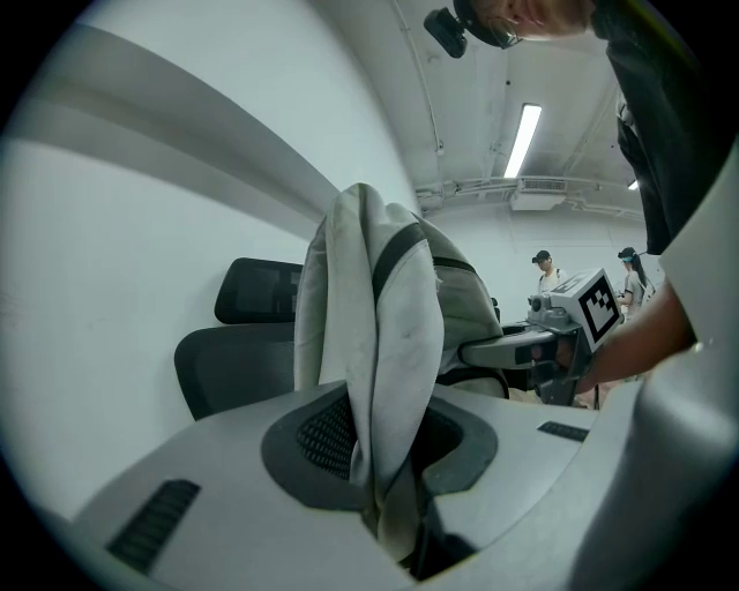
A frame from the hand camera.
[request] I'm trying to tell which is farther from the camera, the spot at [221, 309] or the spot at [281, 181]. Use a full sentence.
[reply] Comparing how far the spot at [221, 309] and the spot at [281, 181] are from the camera, the farther is the spot at [281, 181].
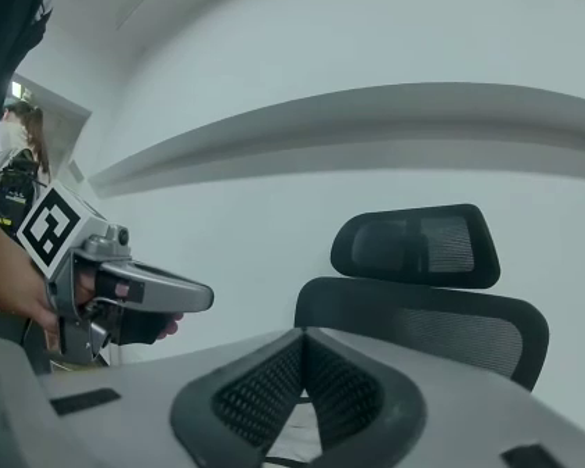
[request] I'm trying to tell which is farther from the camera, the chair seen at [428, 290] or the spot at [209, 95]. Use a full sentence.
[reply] Comparing how far the chair seen at [428, 290] and the spot at [209, 95] are from the camera, the farther is the spot at [209, 95].
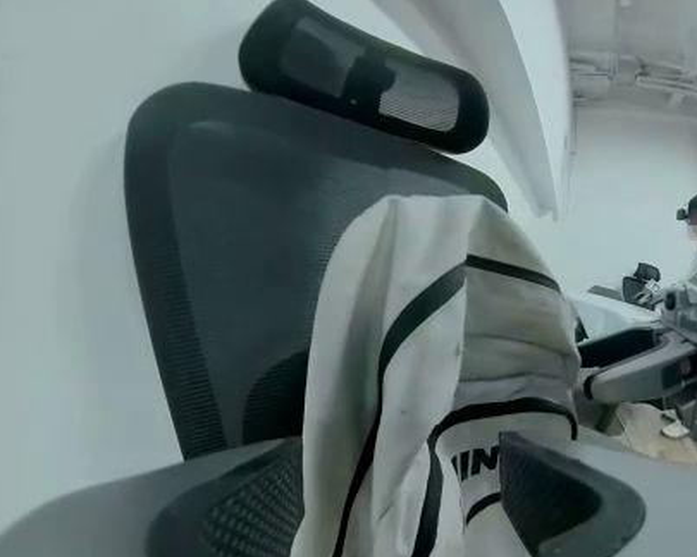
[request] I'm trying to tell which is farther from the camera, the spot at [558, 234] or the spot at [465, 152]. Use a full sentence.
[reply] Comparing how far the spot at [558, 234] and the spot at [465, 152] are from the camera, the farther is the spot at [558, 234].
